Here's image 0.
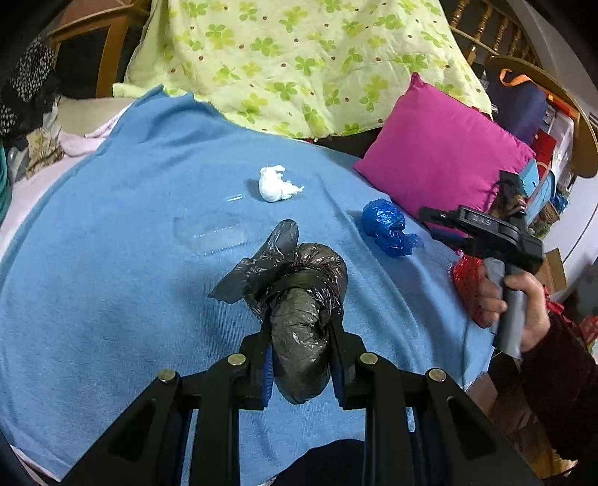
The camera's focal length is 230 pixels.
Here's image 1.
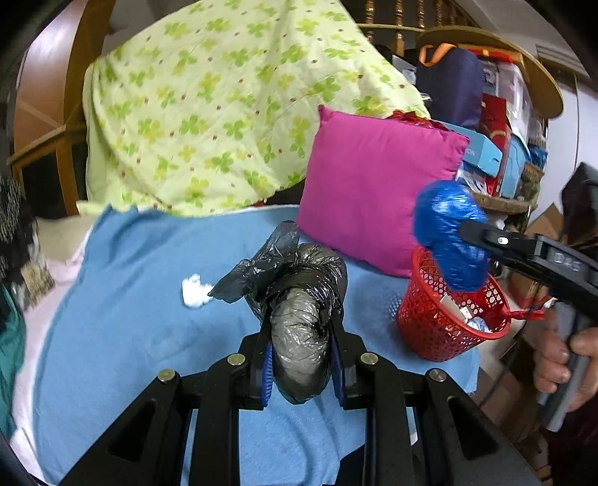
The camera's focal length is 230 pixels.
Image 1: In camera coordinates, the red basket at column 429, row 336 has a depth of thirty-one centimetres.
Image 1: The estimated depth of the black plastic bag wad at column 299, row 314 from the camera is ten centimetres.
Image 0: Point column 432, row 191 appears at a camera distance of forty-six centimetres.
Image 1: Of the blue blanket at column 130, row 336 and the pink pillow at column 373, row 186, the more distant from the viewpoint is the pink pillow.
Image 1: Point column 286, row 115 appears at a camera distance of seventy-six centimetres.
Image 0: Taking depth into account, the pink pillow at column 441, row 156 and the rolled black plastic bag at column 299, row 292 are fifty-two centimetres apart.
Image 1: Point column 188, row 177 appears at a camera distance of eighty-one centimetres.
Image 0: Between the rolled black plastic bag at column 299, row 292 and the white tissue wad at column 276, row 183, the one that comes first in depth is the rolled black plastic bag.
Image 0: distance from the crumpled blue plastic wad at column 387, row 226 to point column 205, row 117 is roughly fifty-four centimetres
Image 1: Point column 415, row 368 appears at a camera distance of thirty-three centimetres.
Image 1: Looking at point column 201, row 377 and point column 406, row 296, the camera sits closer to point column 201, row 377.
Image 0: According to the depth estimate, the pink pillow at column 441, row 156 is forty-two centimetres from the camera.
